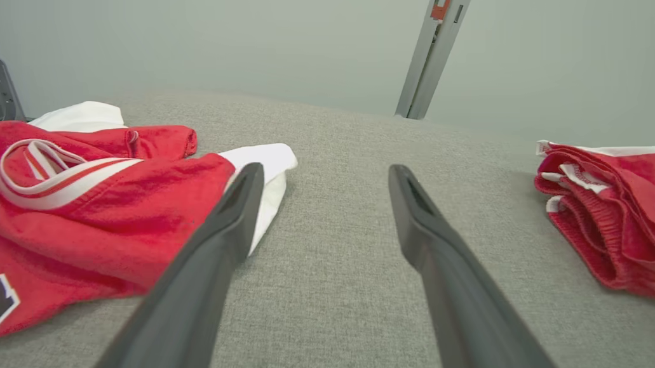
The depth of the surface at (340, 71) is 27.4 inches.
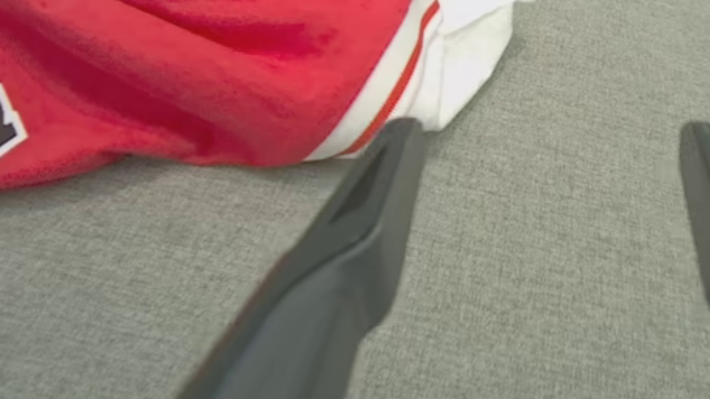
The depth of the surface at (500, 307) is 7.7 inches.
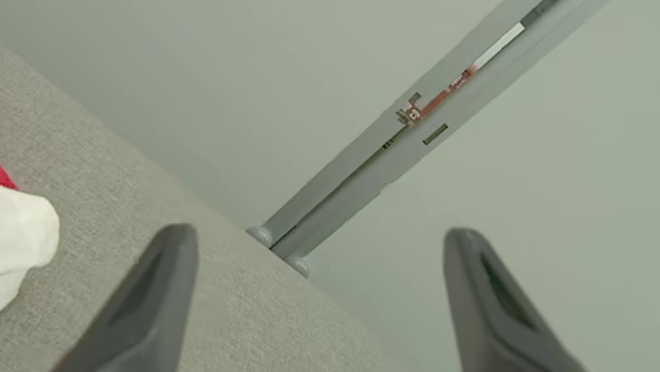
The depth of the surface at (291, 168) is 30.7 inches.
